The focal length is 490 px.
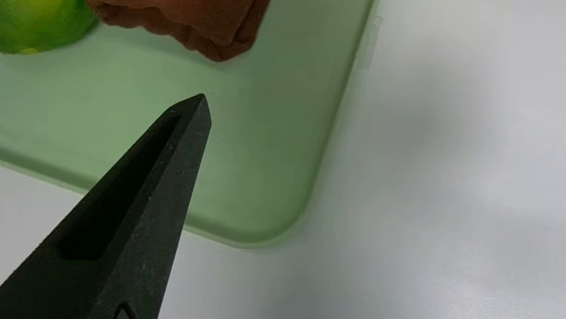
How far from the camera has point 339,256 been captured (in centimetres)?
25.8

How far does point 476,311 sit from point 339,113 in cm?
12.3

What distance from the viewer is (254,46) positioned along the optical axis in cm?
27.9

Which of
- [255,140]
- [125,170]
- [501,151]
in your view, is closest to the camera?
[125,170]

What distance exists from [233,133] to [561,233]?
0.18 m

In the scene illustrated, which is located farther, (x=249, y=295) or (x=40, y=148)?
(x=40, y=148)

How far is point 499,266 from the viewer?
24.1 centimetres

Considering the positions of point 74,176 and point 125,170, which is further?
point 74,176

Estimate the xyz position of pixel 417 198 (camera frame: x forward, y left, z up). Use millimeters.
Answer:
(253, -71, -20)

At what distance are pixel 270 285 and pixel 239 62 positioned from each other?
0.399 ft

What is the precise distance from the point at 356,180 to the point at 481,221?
0.07 m

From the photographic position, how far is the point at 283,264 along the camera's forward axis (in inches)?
10.38

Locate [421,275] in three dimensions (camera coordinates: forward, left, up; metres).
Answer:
(0.248, -0.071, -0.059)

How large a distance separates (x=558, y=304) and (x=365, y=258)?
9.9 cm

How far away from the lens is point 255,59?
277 millimetres

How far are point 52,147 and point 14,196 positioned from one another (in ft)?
0.11

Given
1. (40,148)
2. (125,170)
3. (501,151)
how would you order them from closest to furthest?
(125,170)
(501,151)
(40,148)

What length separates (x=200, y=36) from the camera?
10.07 inches

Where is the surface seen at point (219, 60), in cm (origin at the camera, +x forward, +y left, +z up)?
(26.9, 3.3, 5.3)

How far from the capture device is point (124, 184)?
9.2 cm

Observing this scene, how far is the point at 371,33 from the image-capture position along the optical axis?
267 millimetres

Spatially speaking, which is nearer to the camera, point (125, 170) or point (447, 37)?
point (125, 170)

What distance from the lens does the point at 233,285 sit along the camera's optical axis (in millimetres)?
268
